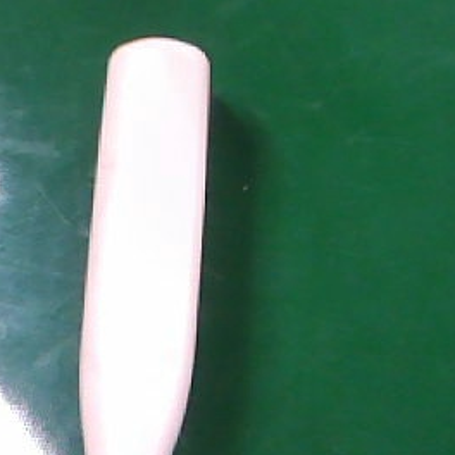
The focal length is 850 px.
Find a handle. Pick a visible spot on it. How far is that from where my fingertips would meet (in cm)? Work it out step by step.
Where the fingertips would meet: pixel (213, 375), depth: about 12.0 cm
Handle: pixel (152, 162), depth: about 29.6 cm
Forward = object depth - fingertip depth = 29.6 - 12.0 = 17.6 cm
Right of the fingertips: about -2.1 cm
Down from the fingertips: about -3.0 cm
Distance = sqrt(forward^2 + right^2 + down^2) = sqrt(17.6^2 + (-2.1)^2 + (-3.0)^2) = 18.0 cm
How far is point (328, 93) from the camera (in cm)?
36.5
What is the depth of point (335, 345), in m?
0.331
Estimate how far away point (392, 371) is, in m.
0.328
